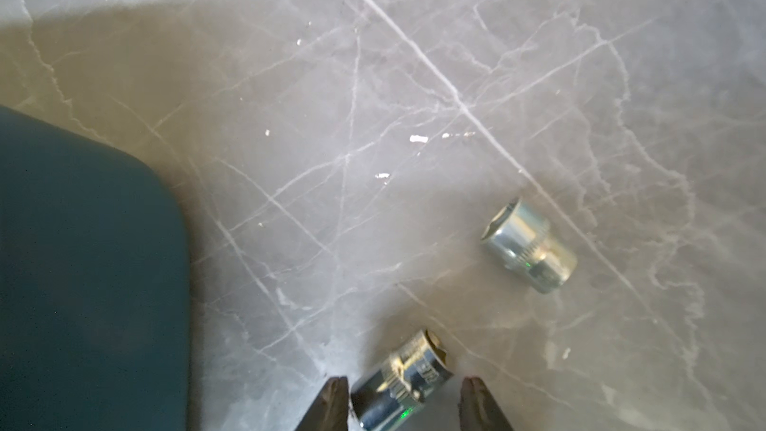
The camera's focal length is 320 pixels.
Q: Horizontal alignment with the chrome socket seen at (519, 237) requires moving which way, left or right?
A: right
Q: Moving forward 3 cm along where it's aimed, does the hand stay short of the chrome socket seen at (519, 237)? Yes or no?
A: no
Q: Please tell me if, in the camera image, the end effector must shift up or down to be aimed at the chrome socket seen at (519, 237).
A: up
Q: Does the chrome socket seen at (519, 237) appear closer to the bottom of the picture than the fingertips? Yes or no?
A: no
